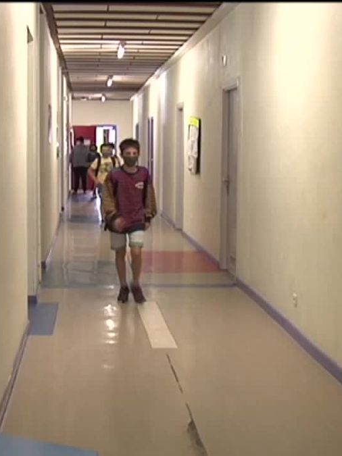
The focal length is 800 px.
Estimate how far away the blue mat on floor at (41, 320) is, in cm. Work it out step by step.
Opposite edges: (43, 301), (43, 335)
Physical span ≈ 26.1 cm
Apparent span = 335 - 301 = 34 px
Depth = focal length * physical span / apparent span = 800 * 26.1 / 34 = 614.1 cm
